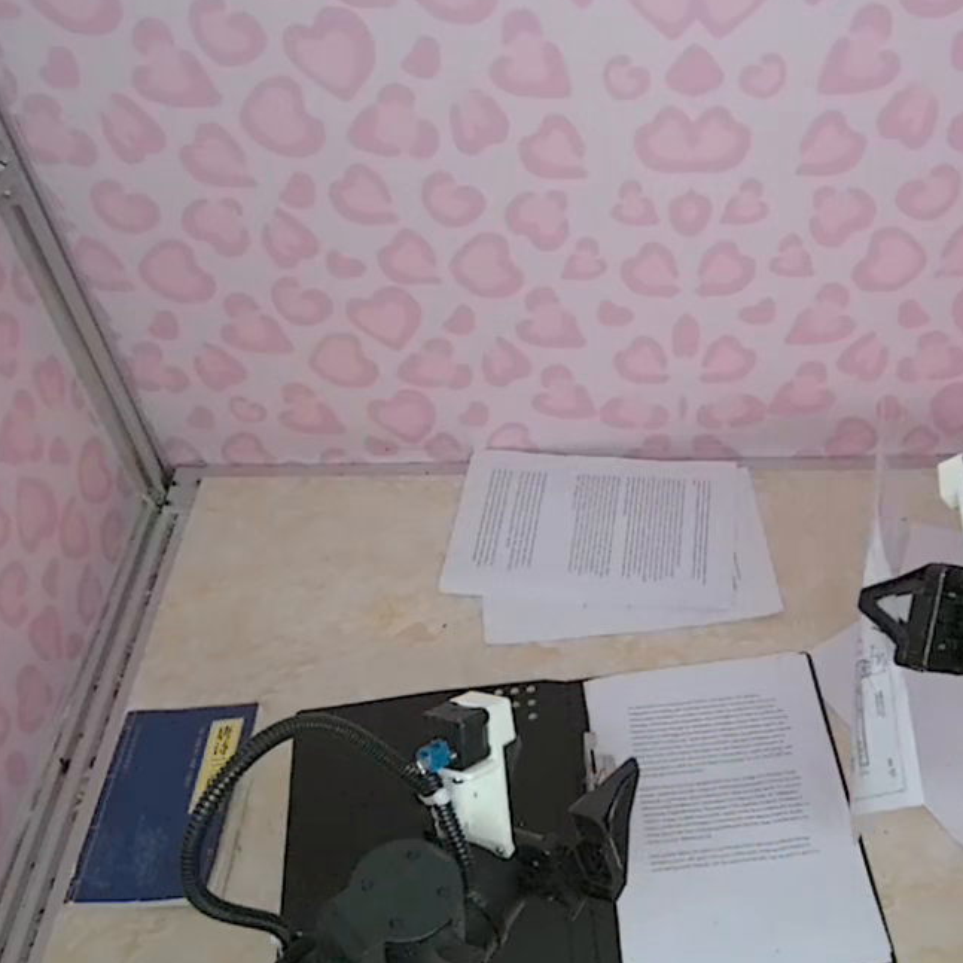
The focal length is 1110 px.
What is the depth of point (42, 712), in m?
1.070
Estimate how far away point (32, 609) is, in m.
1.054
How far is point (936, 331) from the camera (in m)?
1.137
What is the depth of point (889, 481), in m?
1.226
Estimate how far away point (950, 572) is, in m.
0.671
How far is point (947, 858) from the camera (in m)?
0.935
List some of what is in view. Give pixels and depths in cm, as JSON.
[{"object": "top back text sheet", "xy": [523, 527], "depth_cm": 118.0}]
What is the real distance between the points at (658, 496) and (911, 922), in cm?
51.1
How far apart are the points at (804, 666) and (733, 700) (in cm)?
7.7
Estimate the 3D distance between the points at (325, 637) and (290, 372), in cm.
28.8
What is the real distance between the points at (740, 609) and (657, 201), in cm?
39.8
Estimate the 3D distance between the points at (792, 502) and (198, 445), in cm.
66.6
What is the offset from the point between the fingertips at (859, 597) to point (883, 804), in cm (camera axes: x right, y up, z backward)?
0.8, -13.6, 3.6
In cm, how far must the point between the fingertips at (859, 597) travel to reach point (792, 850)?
27.5
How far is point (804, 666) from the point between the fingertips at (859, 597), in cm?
28.3
